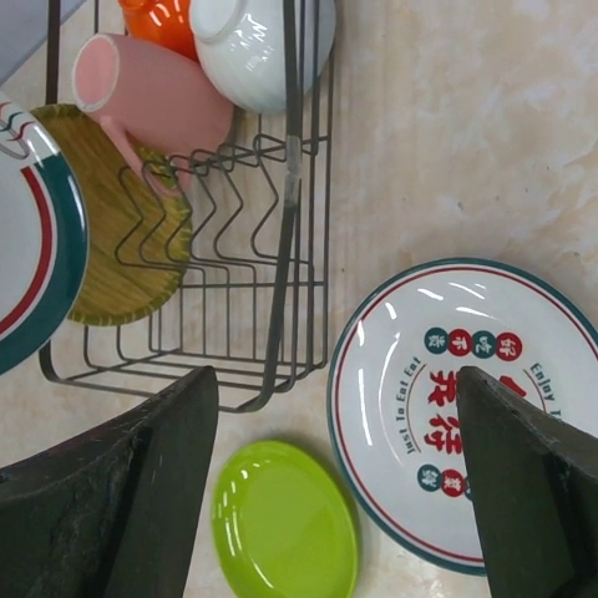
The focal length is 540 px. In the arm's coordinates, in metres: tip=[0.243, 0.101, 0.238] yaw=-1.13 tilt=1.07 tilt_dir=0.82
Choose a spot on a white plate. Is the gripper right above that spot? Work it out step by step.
White plate: at (462, 312)
Spot straight below the gripper: (544, 362)
Error right in the image ≈ -0.053 m
Error up in the image ≈ 0.034 m
Image right, in the arm's axes = (cos(yaw), sin(yaw)) = (cos(-1.13), sin(-1.13)) = (0.427, -0.904)
Image up, in the arm's axes = (-sin(yaw), cos(yaw)) = (0.904, 0.427)
Move = error right × image right + error up × image up = -0.053 × (0.427, -0.904) + 0.034 × (0.904, 0.427) = (0.008, 0.062) m
Goal = tip + move = (0.243, 0.101) + (0.008, 0.062) = (0.251, 0.163) m
Length of the move = √(0.008² + 0.062²) = 0.063 m
Lined up (within 0.02 m)? 0.063 ≥ 0.02, so no
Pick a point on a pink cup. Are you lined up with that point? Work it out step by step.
Pink cup: at (143, 90)
Spot straight below the gripper: (544, 362)
Error right in the image ≈ -0.251 m
Error up in the image ≈ 0.196 m
Image right, in the arm's axes = (cos(yaw), sin(yaw)) = (cos(-1.13), sin(-1.13)) = (0.427, -0.904)
Image up, in the arm's axes = (-sin(yaw), cos(yaw)) = (0.904, 0.427)
Move = error right × image right + error up × image up = -0.251 × (0.427, -0.904) + 0.196 × (0.904, 0.427) = (0.070, 0.311) m
Goal = tip + move = (0.243, 0.101) + (0.070, 0.311) = (0.313, 0.412) m
Length of the move = √(0.070² + 0.311²) = 0.319 m
Lined up (within 0.02 m)? 0.319 ≥ 0.02, so no
